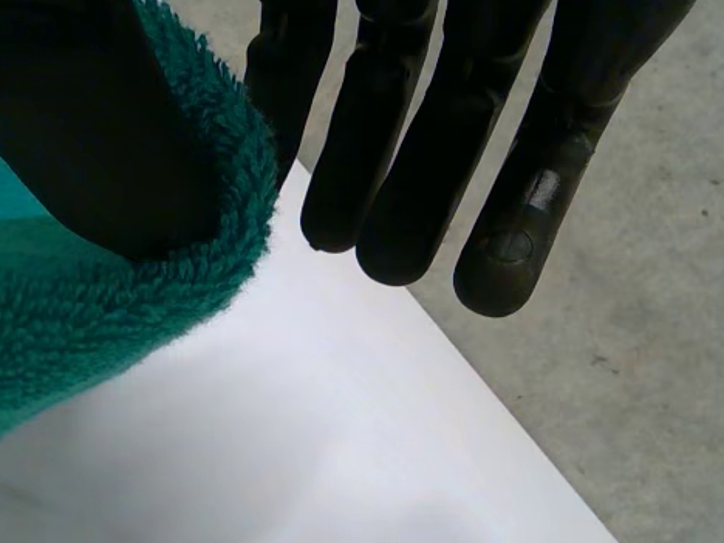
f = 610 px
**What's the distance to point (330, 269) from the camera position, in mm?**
Approx. 572 mm.

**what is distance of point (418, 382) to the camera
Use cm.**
Approx. 54.8 cm.

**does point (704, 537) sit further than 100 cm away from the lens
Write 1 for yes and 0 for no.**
0

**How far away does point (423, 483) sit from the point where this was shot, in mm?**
Approx. 441 mm.

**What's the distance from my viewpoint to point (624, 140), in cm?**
Approx. 58.8 cm.

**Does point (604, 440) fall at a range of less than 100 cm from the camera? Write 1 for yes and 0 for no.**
1

